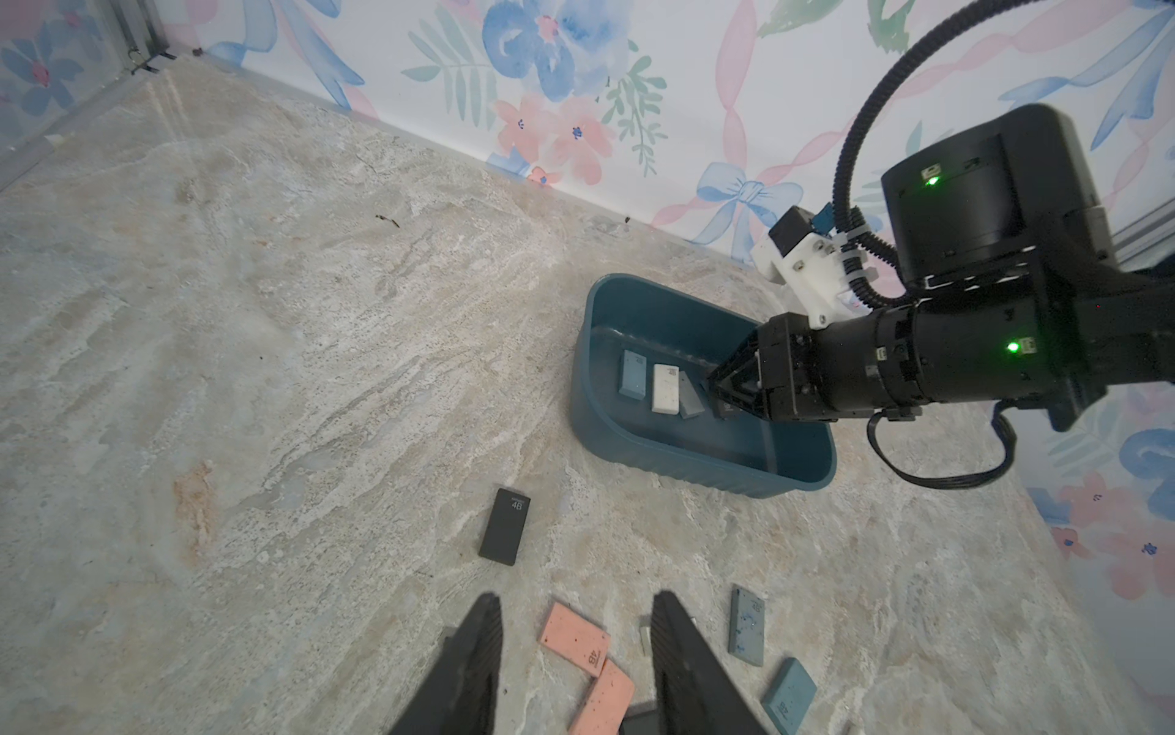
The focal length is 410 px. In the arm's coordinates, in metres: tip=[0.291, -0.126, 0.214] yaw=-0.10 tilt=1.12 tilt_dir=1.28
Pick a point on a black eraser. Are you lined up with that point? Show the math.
Black eraser: at (508, 516)
Going straight down, the gripper lands at: (458, 656)
Error right in the image ≈ 0.020 m
Error up in the image ≈ 0.077 m
Image right, in the arm's axes = (cos(yaw), sin(yaw)) = (cos(-0.10), sin(-0.10)) = (0.995, -0.100)
Image up, in the arm's axes = (-sin(yaw), cos(yaw)) = (0.100, 0.995)
Move = error right · image right + error up · image up = 0.020 · (0.995, -0.100) + 0.077 · (0.100, 0.995) = (0.028, 0.075) m
Target = tip + move = (0.291, -0.126) + (0.028, 0.075) = (0.319, -0.051) m
Length of the move = √(0.028² + 0.075²) = 0.080 m
Lined up (within 0.02 m)? 0.080 ≥ 0.02, so no
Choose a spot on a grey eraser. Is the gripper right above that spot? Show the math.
Grey eraser: at (748, 610)
Going straight down, the gripper lands at: (458, 656)
Error right in the image ≈ 0.216 m
Error up in the image ≈ 0.030 m
Image right, in the arm's axes = (cos(yaw), sin(yaw)) = (cos(-0.10), sin(-0.10)) = (0.995, -0.100)
Image up, in the arm's axes = (-sin(yaw), cos(yaw)) = (0.100, 0.995)
Move = error right · image right + error up · image up = 0.216 · (0.995, -0.100) + 0.030 · (0.100, 0.995) = (0.218, 0.008) m
Target = tip + move = (0.291, -0.126) + (0.218, 0.008) = (0.509, -0.118) m
Length of the move = √(0.218² + 0.008²) = 0.218 m
Lined up (within 0.02 m)? 0.218 ≥ 0.02, so no
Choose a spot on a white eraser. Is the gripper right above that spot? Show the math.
White eraser: at (663, 371)
Going straight down, the gripper lands at: (458, 656)
Error right in the image ≈ 0.157 m
Error up in the image ≈ 0.219 m
Image right, in the arm's axes = (cos(yaw), sin(yaw)) = (cos(-0.10), sin(-0.10)) = (0.995, -0.100)
Image up, in the arm's axes = (-sin(yaw), cos(yaw)) = (0.100, 0.995)
Move = error right · image right + error up · image up = 0.157 · (0.995, -0.100) + 0.219 · (0.100, 0.995) = (0.178, 0.202) m
Target = tip + move = (0.291, -0.126) + (0.178, 0.202) = (0.469, 0.076) m
Length of the move = √(0.178² + 0.202²) = 0.269 m
Lined up (within 0.02 m)? 0.269 ≥ 0.02, so no
